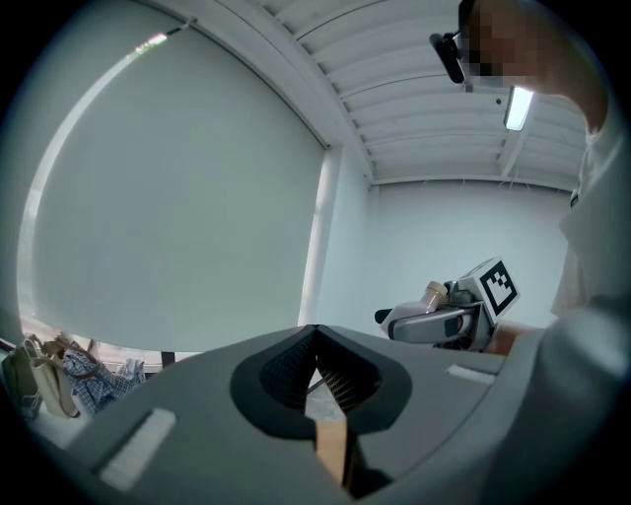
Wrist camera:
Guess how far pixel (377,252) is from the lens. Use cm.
Roughly 191.6 centimetres from the viewpoint.
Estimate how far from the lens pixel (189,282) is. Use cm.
Approximately 60.1 centimetres.
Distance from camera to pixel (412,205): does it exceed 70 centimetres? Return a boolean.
true
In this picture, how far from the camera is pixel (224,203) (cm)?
I'd say 72.0 centimetres.
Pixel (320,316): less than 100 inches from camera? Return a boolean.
true
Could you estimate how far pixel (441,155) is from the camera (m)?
Roughly 1.396 metres from the viewpoint.
